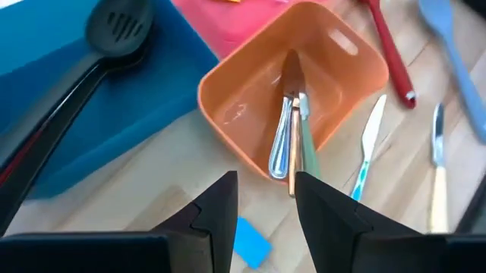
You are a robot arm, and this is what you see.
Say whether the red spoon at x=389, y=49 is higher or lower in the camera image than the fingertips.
higher
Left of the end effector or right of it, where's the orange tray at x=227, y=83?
left
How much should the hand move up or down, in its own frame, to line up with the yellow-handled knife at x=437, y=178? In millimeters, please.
down 117 millimeters
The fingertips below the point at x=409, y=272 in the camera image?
no
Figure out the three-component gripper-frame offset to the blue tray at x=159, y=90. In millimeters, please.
left 123 millimeters, up 5 millimeters, forward 226 millimeters
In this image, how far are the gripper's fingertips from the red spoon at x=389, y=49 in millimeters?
381 millimeters
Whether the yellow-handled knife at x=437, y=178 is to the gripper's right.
yes
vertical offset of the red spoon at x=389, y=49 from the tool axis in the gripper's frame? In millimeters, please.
up 56 millimeters
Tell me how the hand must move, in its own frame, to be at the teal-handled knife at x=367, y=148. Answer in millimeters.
right 162 millimeters, down 75 millimeters, forward 225 millimeters
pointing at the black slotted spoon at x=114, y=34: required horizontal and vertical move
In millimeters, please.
left 169 millimeters, up 73 millimeters
